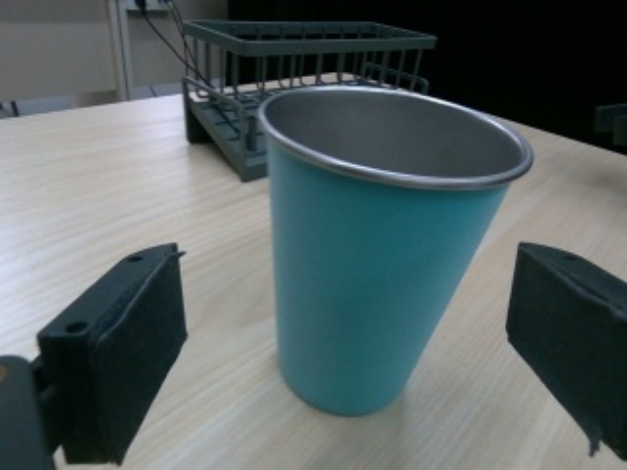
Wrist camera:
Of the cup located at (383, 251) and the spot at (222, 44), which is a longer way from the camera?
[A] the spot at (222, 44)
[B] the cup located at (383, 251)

[A]

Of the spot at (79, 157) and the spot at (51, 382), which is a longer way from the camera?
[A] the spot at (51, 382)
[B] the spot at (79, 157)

[B]

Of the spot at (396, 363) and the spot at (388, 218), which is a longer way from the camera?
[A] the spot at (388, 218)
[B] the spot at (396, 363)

[B]

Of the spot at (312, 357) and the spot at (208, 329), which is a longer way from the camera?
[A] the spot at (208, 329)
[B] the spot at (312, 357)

[A]

